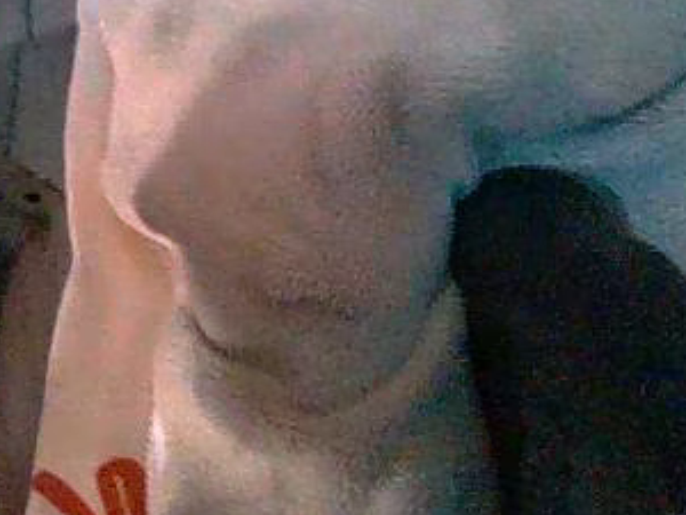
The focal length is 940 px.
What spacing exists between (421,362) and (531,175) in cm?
2.2

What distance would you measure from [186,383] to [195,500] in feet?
0.04

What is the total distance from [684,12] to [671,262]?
0.02 metres

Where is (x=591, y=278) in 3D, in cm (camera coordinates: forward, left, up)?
(8.2, -2.0, -0.1)

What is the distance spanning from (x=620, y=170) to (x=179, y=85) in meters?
0.04

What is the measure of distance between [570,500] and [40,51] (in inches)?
6.74

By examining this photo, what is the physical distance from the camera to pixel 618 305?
0.257ft

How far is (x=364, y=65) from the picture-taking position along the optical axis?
0.09 meters

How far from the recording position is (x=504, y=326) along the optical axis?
0.276 feet

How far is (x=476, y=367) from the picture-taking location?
8.9cm

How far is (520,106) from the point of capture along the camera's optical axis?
92 millimetres

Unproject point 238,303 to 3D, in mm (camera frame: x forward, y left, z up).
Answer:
(86, 10, -4)

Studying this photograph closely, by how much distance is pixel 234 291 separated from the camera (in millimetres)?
86

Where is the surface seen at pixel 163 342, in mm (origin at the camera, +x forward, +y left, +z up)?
(89, 17, -8)

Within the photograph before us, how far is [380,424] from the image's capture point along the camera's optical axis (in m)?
0.09

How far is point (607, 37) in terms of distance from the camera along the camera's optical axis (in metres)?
0.09

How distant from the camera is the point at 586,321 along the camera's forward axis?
0.255 ft
